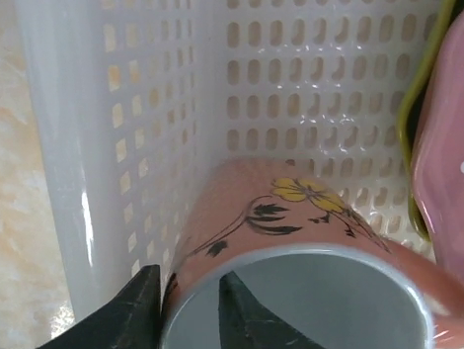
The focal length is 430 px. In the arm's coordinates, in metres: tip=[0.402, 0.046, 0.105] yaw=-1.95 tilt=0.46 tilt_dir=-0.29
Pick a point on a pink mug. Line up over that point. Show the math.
Pink mug: pixel (371, 304)
Where the gripper would land: (185, 280)
Error right in the picture ≈ 0.064 m
Error up in the picture ≈ -0.005 m
Picture right, in the arm's axes = (cos(yaw), sin(yaw)) = (cos(-1.95), sin(-1.95)) = (-0.370, -0.929)
Picture up, in the arm's axes = (-sin(yaw), cos(yaw)) = (0.929, -0.370)
Move = error right × picture right + error up × picture up = 0.064 × (-0.370, -0.929) + (-0.005) × (0.929, -0.370) = (-0.028, -0.058) m
New position = tip + move = (0.402, 0.046) + (-0.028, -0.058) = (0.374, -0.012) m
Distance to move = √((-0.028)² + (-0.058)²) = 0.064 m
Lined up before moving (within 0.02 m)? 0.064 ≥ 0.02, so no
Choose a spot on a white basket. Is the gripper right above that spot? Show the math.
White basket: pixel (186, 77)
Where the gripper would land: (185, 280)
Error right in the picture ≈ -0.003 m
Error up in the picture ≈ 0.064 m
Picture right, in the arm's axes = (cos(yaw), sin(yaw)) = (cos(-1.95), sin(-1.95)) = (-0.370, -0.929)
Picture up, in the arm's axes = (-sin(yaw), cos(yaw)) = (0.929, -0.370)
Move = error right × picture right + error up × picture up = -0.003 × (-0.370, -0.929) + 0.064 × (0.929, -0.370) = (0.061, -0.021) m
New position = tip + move = (0.402, 0.046) + (0.061, -0.021) = (0.463, 0.025) m
Distance to move = √(0.061² + (-0.021)²) = 0.065 m
Lined up (within 0.02 m)? 0.065 ≥ 0.02, so no
